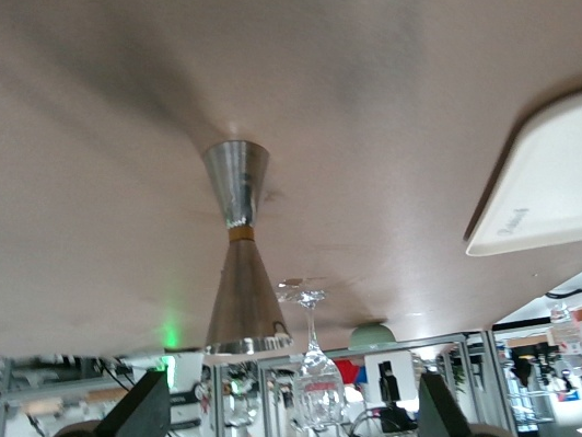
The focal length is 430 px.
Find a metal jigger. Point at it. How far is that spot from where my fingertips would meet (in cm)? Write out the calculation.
Where the fingertips would meet: at (294, 397), depth ~ 16.4 cm
Metal jigger: at (247, 324), depth ~ 20.7 cm
Ahead = object depth - fingertip depth = 20.7 - 16.4 = 4.3 cm
Right of the fingertips ~ -2.5 cm
Down from the fingertips ~ -1.9 cm
Distance = sqrt(ahead**2 + right**2 + down**2) = sqrt(4.3**2 + (-2.5)**2 + (-1.9)**2) = 5.3 cm
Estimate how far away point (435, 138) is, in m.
0.27
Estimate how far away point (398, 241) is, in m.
0.47
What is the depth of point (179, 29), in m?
0.17
